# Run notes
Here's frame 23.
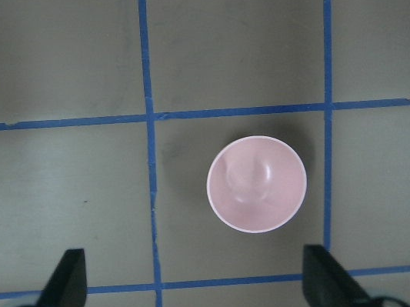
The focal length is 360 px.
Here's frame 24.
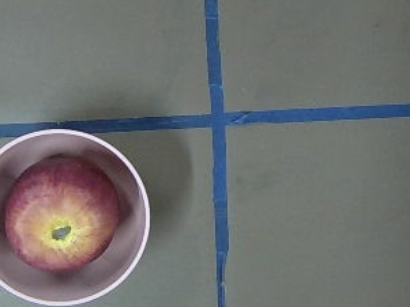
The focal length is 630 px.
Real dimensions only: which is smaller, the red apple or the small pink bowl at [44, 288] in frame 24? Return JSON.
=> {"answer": "red apple"}
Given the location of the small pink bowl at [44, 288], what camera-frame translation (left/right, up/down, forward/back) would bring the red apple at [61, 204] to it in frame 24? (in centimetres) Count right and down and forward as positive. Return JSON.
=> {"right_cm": -1.8, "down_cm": 6.1, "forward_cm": 2.1}
